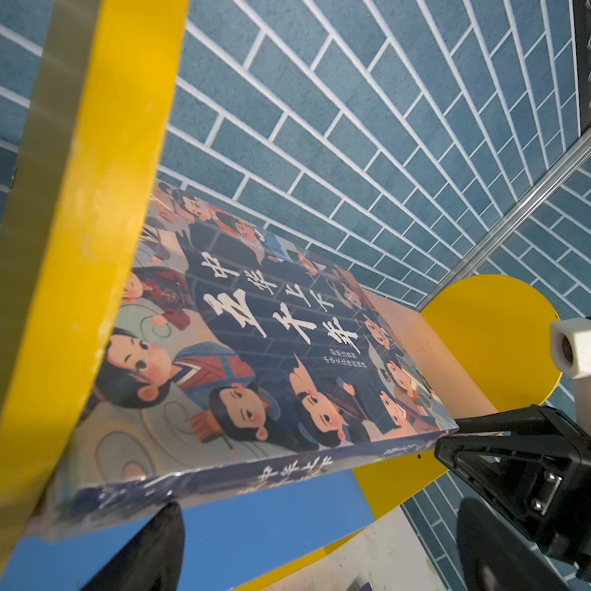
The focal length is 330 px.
From the fingertips, how far forward (along the gripper axis) is the cartoon book (millimeters)? Tell me briefly. -> To be level with the cartoon book, the gripper must still advance 48 mm.
Is the robot's tool lined up with the cartoon book, allowing 50 mm of error? Yes or no? -> yes
